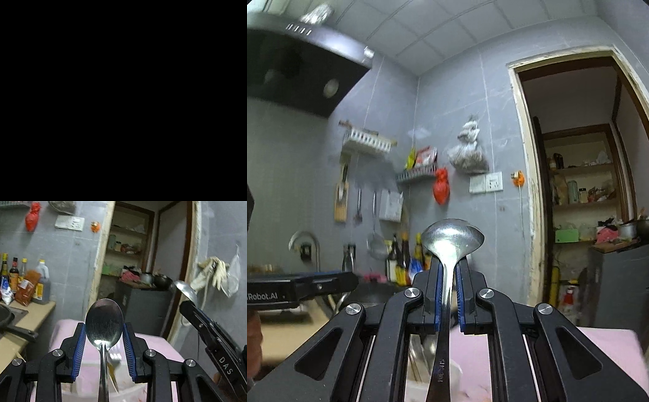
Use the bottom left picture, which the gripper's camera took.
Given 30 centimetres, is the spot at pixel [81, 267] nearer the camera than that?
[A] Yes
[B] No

B

